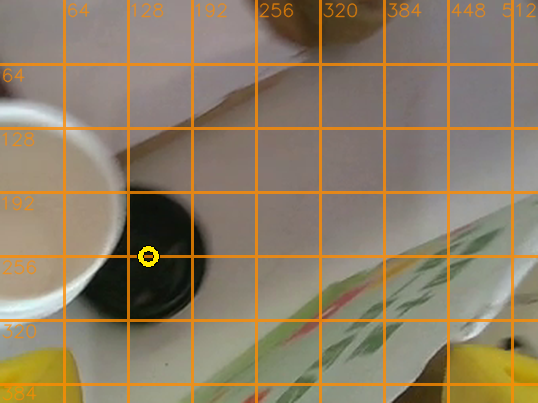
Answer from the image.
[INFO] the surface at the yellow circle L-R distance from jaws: 0.071 meters to the left.
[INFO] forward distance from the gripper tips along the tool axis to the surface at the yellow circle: 0.267 meters.
